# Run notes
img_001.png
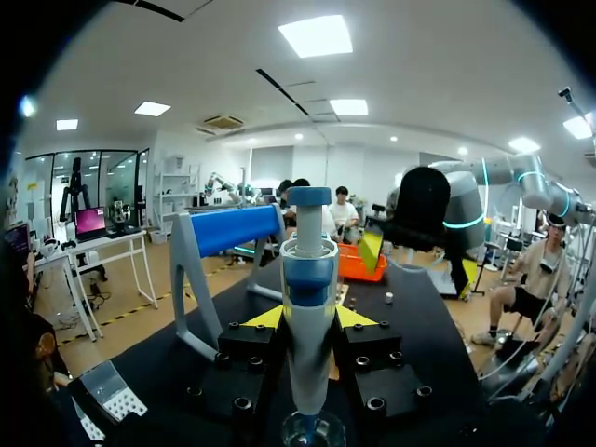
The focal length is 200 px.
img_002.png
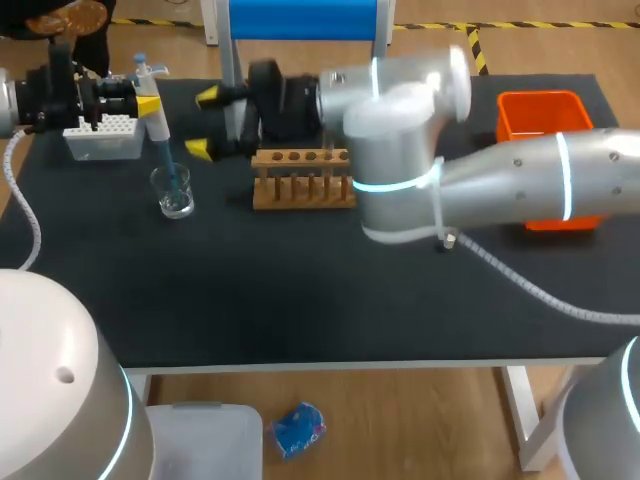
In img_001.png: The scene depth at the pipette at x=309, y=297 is 0.09 meters.
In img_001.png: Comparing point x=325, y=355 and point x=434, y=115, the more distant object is point x=434, y=115.
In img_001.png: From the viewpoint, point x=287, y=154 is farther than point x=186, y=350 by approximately 5.36 meters.
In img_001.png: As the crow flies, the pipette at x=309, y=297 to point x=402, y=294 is 0.63 meters.
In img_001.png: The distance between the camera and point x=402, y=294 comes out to 0.60 meters.
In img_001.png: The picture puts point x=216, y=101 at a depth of 2.56 meters.
